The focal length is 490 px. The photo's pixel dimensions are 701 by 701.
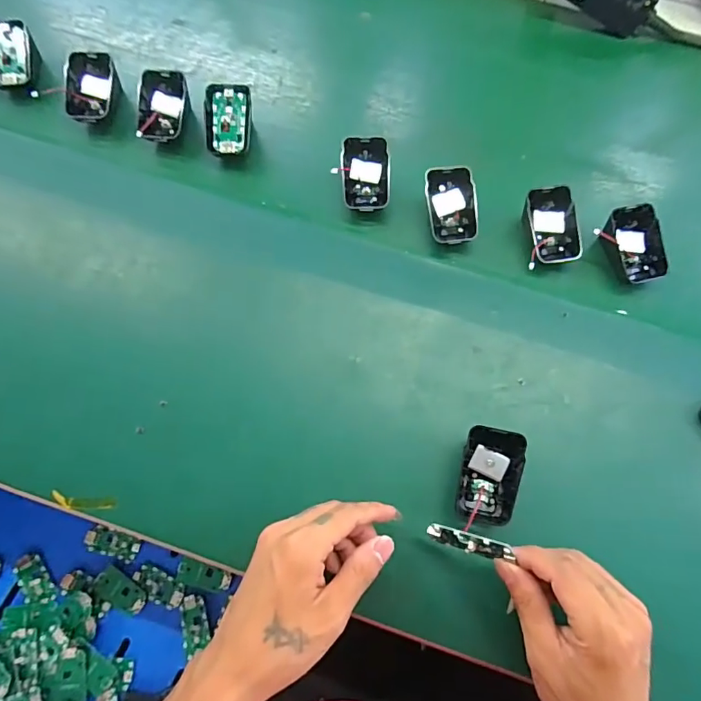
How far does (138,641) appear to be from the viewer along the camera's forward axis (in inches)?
22.20

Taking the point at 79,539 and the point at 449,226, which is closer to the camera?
the point at 449,226

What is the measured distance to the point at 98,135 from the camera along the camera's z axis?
0.534 metres

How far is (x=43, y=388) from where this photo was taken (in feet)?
1.366

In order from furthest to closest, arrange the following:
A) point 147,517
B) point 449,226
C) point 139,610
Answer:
point 139,610 > point 449,226 > point 147,517

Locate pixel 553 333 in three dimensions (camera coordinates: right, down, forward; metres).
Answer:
(0.179, -0.015, 0.414)

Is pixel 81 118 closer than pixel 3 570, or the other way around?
pixel 81 118

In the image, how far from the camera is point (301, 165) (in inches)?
19.69

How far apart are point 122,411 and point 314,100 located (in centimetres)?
37.3

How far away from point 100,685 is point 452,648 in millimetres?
418

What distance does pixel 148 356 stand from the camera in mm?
424

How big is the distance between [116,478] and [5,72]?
440 mm

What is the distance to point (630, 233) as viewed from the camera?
43.8 centimetres

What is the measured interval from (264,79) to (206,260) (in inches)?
9.34

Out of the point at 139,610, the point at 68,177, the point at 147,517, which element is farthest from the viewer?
the point at 139,610

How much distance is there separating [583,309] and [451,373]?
0.457 ft

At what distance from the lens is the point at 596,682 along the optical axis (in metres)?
0.261

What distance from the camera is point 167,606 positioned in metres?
0.569

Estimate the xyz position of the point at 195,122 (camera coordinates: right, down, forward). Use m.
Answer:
(-0.161, -0.241, 0.531)

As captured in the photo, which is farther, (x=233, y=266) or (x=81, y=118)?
(x=81, y=118)

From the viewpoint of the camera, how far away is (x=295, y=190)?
0.487 m

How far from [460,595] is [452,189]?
1.137ft

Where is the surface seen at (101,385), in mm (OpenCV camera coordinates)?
(-202, 28, 420)
